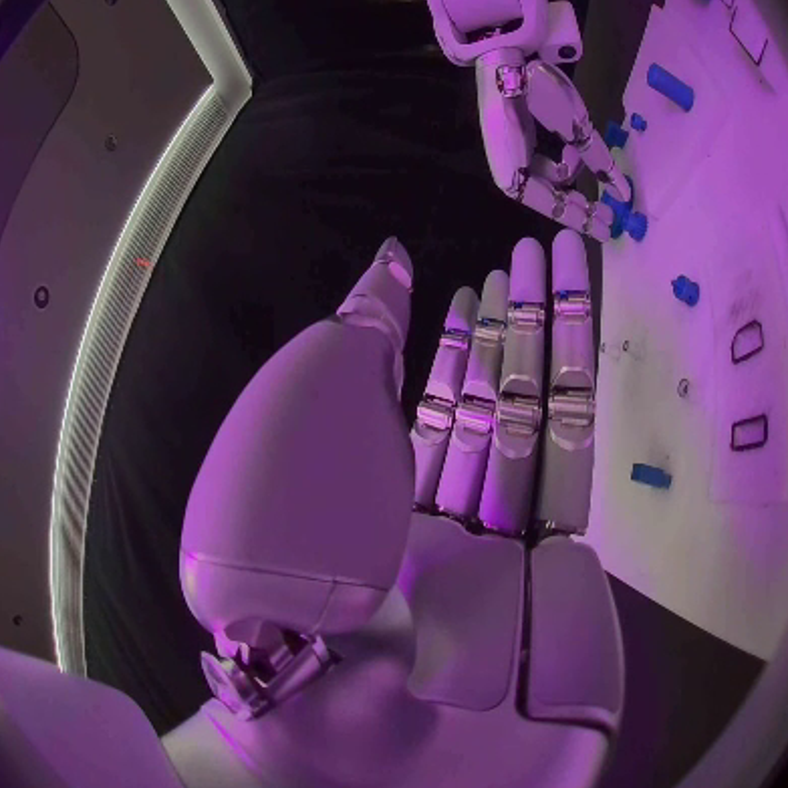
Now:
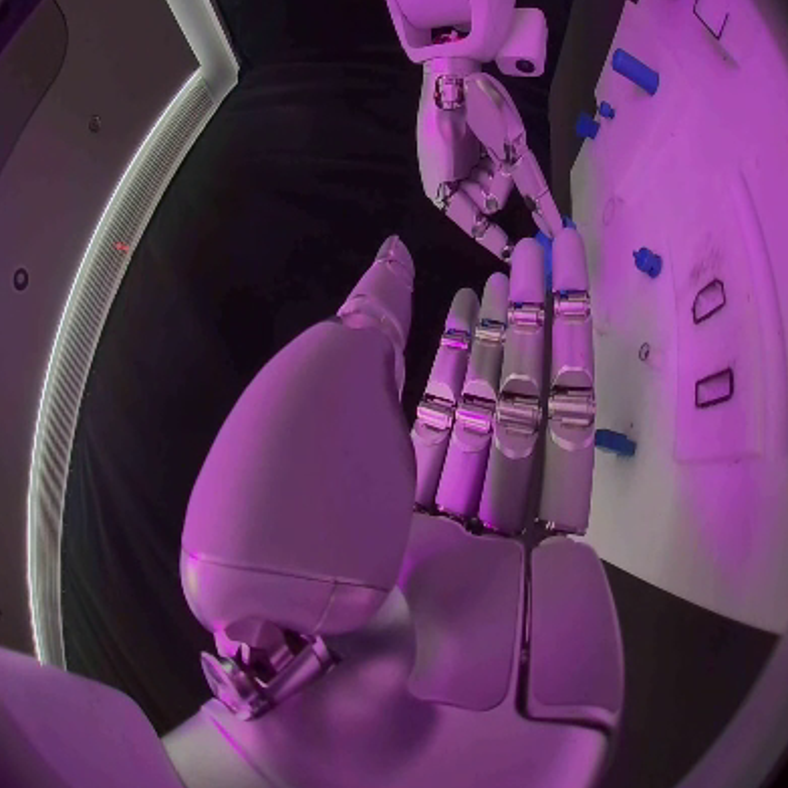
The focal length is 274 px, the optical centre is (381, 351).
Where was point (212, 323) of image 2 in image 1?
[234, 339]
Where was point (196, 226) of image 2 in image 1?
[215, 241]
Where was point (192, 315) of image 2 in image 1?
[214, 331]
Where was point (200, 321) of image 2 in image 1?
[222, 337]
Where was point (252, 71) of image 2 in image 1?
[266, 83]
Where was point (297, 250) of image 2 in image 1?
[318, 264]
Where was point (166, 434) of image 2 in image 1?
[190, 449]
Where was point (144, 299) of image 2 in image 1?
[165, 314]
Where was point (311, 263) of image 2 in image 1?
[333, 276]
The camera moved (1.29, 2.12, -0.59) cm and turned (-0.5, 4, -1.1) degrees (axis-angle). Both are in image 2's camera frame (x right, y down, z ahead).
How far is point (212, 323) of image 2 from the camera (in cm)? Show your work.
In image 1: (234, 339)
Lens distortion: too large to triangulate
Estimated depth ~ 69.9 cm
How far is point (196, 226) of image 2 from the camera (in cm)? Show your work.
In image 1: (215, 241)
Lens distortion: too large to triangulate
Estimated depth ~ 79.9 cm
